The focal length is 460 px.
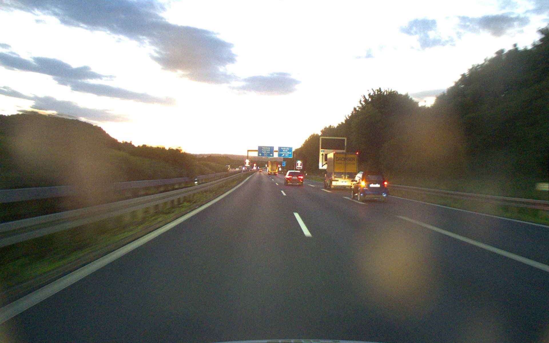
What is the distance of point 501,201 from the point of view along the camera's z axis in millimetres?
18249

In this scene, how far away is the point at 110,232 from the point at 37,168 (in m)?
3.38

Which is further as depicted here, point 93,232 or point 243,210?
point 243,210

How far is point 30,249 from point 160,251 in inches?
95.1

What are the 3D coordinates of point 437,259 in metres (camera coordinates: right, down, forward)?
(2.84, 1.54, 8.29)

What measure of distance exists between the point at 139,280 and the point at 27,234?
188 cm

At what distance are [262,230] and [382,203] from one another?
1224cm

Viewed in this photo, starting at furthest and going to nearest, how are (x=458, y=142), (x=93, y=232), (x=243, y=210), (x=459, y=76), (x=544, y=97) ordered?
1. (x=459, y=76)
2. (x=458, y=142)
3. (x=544, y=97)
4. (x=243, y=210)
5. (x=93, y=232)

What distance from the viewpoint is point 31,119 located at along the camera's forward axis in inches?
415

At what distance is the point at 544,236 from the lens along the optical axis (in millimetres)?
11453

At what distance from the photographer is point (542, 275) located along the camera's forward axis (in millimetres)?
7080

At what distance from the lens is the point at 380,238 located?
10886mm

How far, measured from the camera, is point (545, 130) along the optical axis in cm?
2650

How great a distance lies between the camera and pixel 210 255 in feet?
27.7

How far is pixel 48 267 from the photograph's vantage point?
6728mm

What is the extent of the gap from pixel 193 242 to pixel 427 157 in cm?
3366

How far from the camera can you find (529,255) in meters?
8.66

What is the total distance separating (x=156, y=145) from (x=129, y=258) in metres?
13.0

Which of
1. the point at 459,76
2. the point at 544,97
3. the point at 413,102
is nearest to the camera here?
the point at 544,97

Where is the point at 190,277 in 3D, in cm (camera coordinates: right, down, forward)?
(-128, 149, 664)

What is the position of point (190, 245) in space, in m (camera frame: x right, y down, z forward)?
(-1.83, 1.52, 9.57)

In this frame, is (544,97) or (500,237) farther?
(544,97)

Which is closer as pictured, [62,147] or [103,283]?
[103,283]
